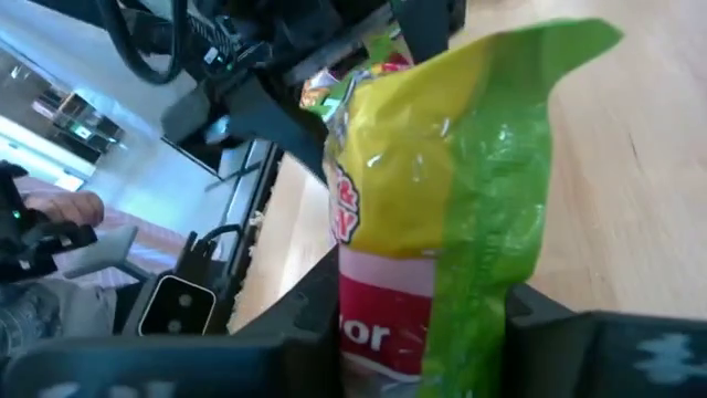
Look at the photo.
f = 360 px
Pixel <308, 233> vs pixel <439, 356>: is the first one farther from the camera?
A. No
B. Yes
Answer:
B
what is distance of pixel <495, 157> to the camera
A. 105 millimetres
B. 177 millimetres
C. 62 millimetres
Answer:
C
Judging by depth only, is pixel <506, 59> nearer to the viewer than pixel <54, 135>?
A. No
B. Yes
Answer:
B
How far away from the viewer does pixel <518, 249> sit?
A. 14 millimetres
B. 65 millimetres
C. 30 millimetres
Answer:
B
Next, the distance between pixel <439, 356> and pixel <567, 164>.
A. 133 millimetres
B. 80 millimetres
C. 49 millimetres
Answer:
A
Find the depth of pixel <567, 164>.
A. 162 millimetres
B. 310 millimetres
Answer:
A
